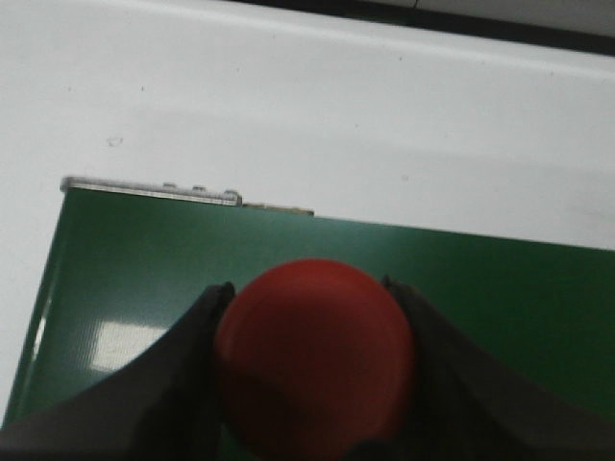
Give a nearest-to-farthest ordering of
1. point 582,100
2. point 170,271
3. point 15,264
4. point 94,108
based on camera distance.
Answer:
1. point 170,271
2. point 15,264
3. point 94,108
4. point 582,100

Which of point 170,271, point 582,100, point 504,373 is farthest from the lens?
point 582,100

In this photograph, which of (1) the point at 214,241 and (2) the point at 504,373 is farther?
(1) the point at 214,241

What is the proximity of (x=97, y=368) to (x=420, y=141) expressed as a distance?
223mm

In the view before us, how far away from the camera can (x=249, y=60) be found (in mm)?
314

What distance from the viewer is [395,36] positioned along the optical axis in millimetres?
332

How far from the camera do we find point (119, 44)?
30.8cm

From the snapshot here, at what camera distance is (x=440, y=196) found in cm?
29.5

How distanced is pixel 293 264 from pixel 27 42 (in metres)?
0.290

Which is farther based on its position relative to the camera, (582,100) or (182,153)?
(582,100)

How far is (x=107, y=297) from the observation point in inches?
7.73

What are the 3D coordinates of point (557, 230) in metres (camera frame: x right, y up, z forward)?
(0.155, -0.013, 0.295)

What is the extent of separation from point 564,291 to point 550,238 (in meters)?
0.086

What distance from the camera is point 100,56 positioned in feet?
0.998

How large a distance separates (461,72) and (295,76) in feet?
0.378

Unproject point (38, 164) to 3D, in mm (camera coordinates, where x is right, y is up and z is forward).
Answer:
(-157, 26, 278)

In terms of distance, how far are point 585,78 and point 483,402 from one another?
0.336 m

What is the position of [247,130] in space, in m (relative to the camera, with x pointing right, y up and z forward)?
(-0.038, 0.050, 0.297)

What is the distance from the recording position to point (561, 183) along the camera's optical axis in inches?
12.04

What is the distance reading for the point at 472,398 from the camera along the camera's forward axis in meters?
0.074

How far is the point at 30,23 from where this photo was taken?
1.008ft
